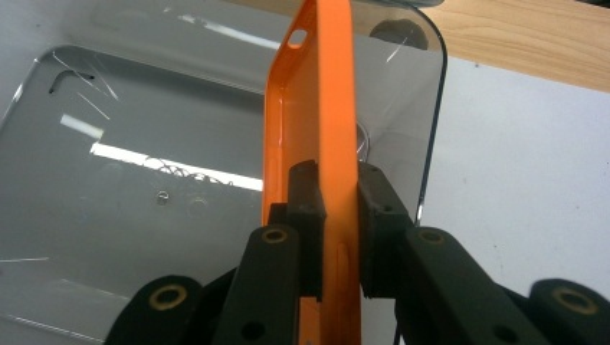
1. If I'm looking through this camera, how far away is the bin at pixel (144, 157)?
~19.0 centimetres
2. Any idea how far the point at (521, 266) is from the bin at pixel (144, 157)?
~23.9 centimetres
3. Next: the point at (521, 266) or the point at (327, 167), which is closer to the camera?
the point at (327, 167)
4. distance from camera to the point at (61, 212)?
~17.9 centimetres
